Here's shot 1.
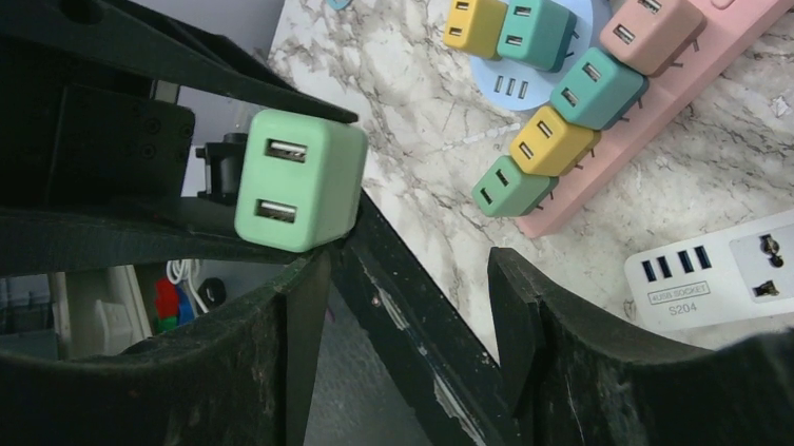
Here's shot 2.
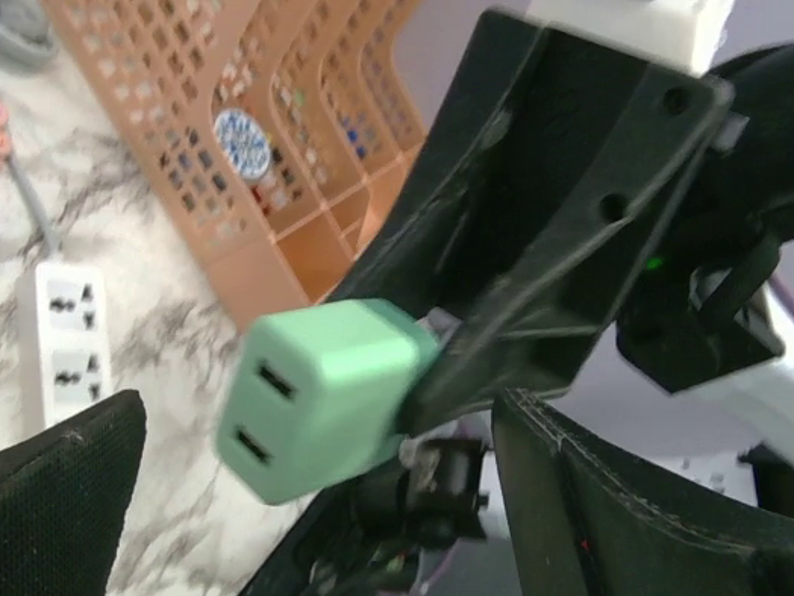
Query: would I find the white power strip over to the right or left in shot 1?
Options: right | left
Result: right
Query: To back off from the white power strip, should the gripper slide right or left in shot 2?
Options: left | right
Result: right
